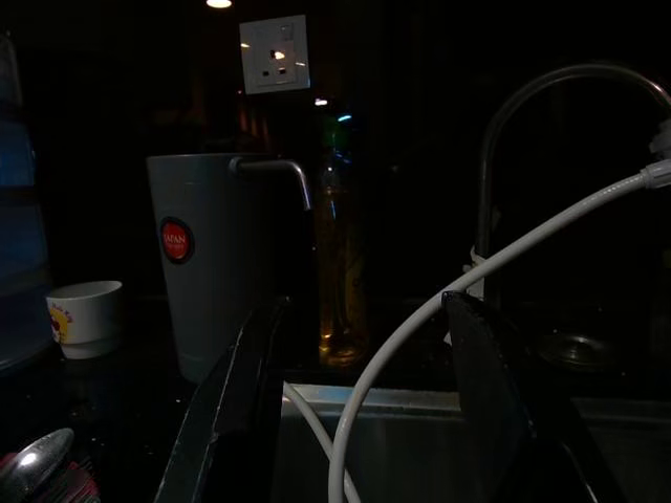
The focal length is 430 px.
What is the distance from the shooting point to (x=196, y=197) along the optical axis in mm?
408

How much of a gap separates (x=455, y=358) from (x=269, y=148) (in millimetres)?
485

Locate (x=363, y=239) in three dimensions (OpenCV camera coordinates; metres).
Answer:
(0.030, -0.002, 0.481)

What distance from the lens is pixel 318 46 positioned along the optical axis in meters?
0.52

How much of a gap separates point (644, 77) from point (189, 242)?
417 mm

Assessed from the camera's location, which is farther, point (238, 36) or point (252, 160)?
point (238, 36)

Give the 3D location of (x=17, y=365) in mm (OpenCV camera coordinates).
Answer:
(-383, 149, 501)

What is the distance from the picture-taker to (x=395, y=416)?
1.435 feet

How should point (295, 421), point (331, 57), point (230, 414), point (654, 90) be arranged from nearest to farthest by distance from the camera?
point (230, 414)
point (654, 90)
point (295, 421)
point (331, 57)

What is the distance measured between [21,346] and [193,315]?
246mm

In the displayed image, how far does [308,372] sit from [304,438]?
74 mm

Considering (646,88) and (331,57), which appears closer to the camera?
(646,88)

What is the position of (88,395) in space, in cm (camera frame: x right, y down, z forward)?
(-26.5, 16.5, 44.6)

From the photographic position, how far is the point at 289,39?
0.52m

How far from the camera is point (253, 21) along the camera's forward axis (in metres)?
0.52

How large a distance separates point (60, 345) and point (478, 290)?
511 mm

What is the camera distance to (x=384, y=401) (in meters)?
0.45

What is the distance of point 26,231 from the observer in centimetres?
53.5

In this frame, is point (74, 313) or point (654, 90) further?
point (74, 313)

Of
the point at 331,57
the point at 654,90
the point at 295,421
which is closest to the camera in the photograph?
the point at 654,90

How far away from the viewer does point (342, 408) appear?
442 millimetres

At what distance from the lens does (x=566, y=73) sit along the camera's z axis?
0.37m

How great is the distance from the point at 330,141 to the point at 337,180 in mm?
49
